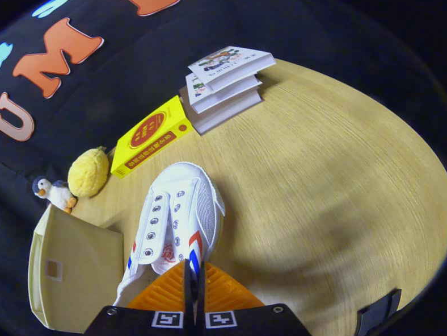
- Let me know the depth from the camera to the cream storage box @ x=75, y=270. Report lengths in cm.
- About 17.1 cm.
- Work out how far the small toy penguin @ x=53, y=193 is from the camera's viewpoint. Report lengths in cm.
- About 52.4 cm.
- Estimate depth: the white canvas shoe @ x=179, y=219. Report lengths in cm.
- About 15.0 cm.
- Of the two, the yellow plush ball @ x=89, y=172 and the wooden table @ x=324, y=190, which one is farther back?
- The yellow plush ball.
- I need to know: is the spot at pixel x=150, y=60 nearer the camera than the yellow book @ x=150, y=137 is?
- Nope.
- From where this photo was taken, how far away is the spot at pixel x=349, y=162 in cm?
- About 19.7 cm.
